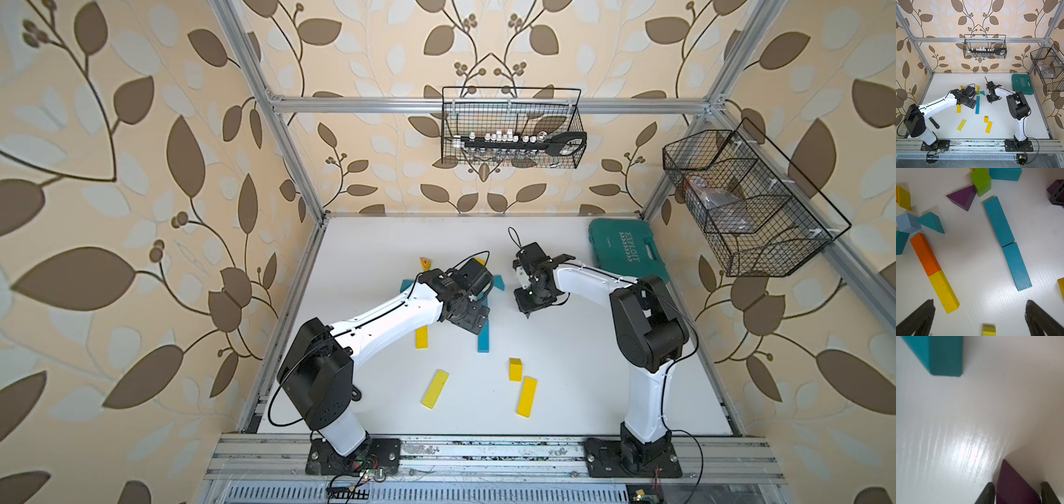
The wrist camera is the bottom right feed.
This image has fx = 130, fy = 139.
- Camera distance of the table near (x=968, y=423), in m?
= 0.10
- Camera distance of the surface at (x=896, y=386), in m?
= 0.10
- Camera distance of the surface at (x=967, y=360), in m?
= 0.08
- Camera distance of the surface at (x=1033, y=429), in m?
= 0.08
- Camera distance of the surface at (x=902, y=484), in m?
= 0.12
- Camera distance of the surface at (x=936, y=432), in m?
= 0.10
